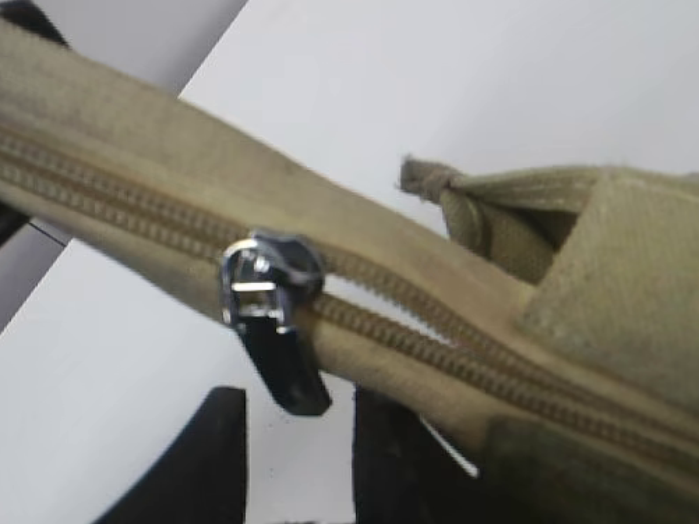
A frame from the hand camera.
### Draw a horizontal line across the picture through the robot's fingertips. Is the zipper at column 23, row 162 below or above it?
In the picture, the zipper at column 23, row 162 is above the robot's fingertips.

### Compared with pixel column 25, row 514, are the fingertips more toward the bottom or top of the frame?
The fingertips are nearer the top of the frame than pixel column 25, row 514.

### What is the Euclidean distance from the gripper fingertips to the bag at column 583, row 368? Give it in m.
roughly 0.051 metres

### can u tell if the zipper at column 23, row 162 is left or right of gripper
The answer is left.

